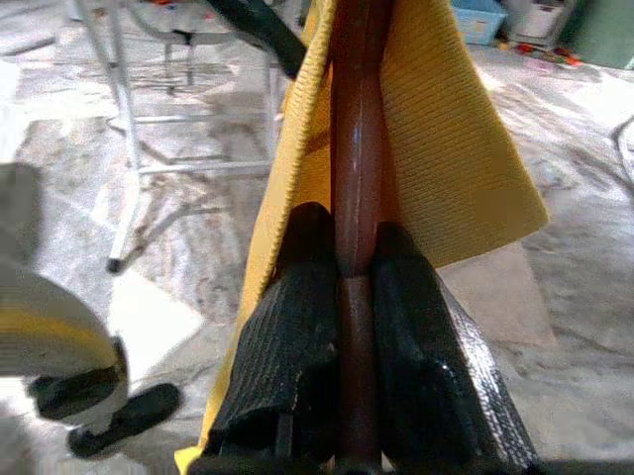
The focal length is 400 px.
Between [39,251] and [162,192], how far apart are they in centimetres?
32.9

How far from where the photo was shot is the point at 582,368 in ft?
3.047

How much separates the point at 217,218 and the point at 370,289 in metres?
1.054

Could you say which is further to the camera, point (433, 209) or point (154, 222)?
point (154, 222)

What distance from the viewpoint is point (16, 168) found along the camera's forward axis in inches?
44.52

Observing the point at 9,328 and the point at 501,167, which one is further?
the point at 9,328

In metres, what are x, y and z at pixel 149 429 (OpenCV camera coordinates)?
(-0.308, 0.359, 0.729)

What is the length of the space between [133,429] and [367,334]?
0.803 metres

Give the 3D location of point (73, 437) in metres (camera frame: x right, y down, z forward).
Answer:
(-0.419, 0.352, 0.688)

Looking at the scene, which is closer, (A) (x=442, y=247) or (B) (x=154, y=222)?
(A) (x=442, y=247)

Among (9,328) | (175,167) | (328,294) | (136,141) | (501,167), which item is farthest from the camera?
(175,167)

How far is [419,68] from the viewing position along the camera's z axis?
77 millimetres

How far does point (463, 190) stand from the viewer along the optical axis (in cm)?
8.9

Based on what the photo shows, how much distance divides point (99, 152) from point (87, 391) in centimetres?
97.2

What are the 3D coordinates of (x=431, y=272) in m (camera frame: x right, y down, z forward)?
(0.019, 0.007, 0.067)

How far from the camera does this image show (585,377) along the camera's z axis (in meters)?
0.915

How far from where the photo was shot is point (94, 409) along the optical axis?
46.7cm

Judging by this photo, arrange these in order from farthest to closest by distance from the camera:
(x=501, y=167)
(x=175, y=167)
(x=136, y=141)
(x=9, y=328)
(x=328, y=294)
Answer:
(x=175, y=167) > (x=136, y=141) > (x=9, y=328) > (x=501, y=167) > (x=328, y=294)

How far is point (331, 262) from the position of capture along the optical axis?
0.070 metres

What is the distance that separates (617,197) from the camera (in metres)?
1.377

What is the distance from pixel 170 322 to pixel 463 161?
0.892 metres

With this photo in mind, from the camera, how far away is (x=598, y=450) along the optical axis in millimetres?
819

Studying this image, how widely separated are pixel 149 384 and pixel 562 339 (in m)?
0.943
